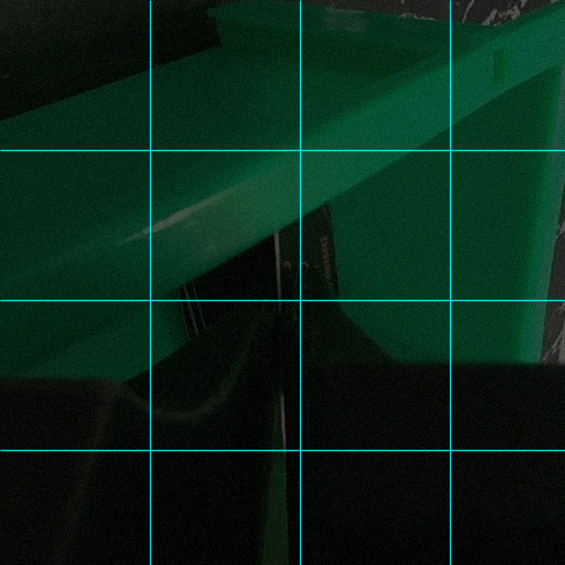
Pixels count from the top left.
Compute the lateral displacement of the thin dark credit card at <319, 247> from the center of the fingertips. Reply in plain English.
To line the gripper up with the thin dark credit card at <319, 247>, it needs to move 0.9 cm right.
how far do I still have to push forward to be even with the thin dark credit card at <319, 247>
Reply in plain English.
The approach depth from the fingertips to the thin dark credit card at <319, 247> is about 3.0 cm.
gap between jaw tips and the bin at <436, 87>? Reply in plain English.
Distance from the claw tips to the bin at <436, 87> is estimated at 7.5 cm.
